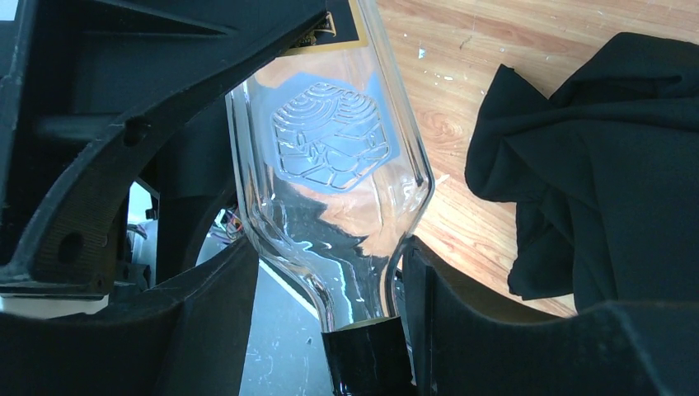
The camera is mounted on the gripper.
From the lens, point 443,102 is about 362 millimeters away.
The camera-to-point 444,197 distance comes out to 372 millimeters.
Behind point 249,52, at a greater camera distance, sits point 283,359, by 443 millimeters.
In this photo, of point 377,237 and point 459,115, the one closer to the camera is point 377,237.
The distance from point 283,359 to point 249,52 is 539 millimeters.
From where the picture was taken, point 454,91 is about 355 millimeters away.
